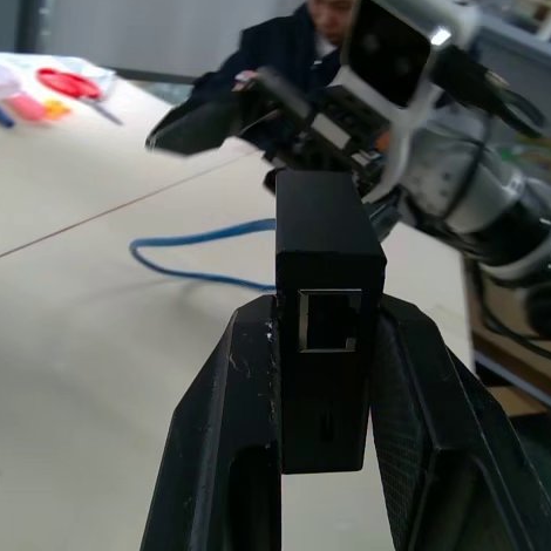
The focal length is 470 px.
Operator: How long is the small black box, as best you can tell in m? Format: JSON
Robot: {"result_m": 0.072}
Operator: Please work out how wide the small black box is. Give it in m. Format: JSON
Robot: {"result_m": 0.019}
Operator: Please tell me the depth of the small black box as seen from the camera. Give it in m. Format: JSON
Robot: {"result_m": 0.083}
